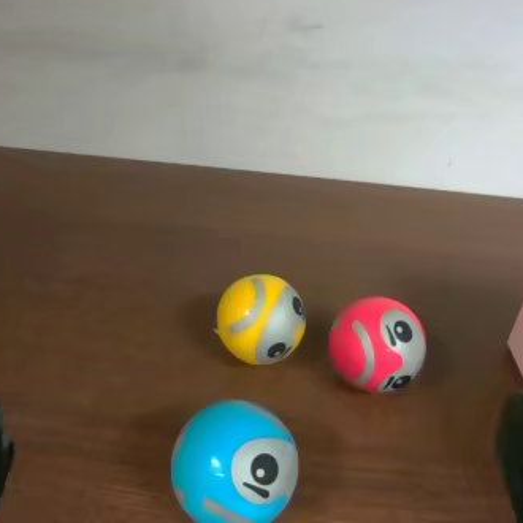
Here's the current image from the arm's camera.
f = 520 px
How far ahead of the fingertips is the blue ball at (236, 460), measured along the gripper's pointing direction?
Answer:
around 85 mm
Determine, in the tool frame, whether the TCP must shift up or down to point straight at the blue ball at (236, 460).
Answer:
down
